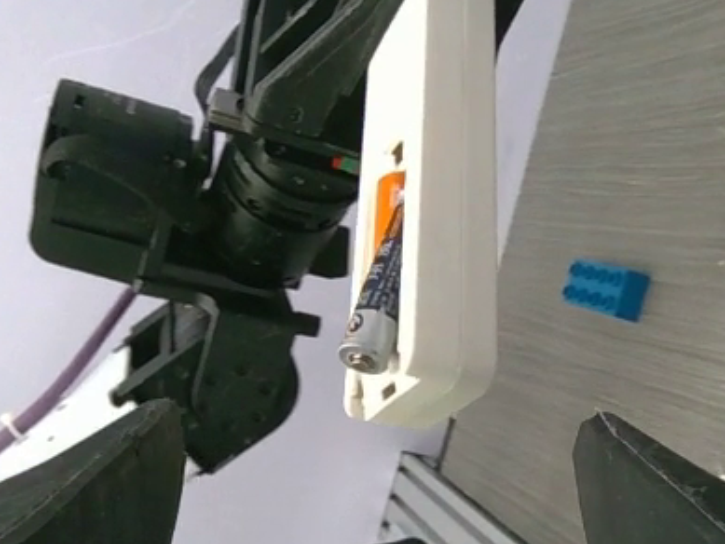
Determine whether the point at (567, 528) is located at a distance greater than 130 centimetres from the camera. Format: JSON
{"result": false}

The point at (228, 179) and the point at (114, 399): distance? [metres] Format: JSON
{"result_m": 0.107}

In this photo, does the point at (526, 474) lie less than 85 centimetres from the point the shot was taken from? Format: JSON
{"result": true}

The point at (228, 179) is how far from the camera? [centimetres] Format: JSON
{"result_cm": 32.0}

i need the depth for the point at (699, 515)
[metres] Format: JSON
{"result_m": 0.091}

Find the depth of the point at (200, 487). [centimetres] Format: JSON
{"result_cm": 74.1}

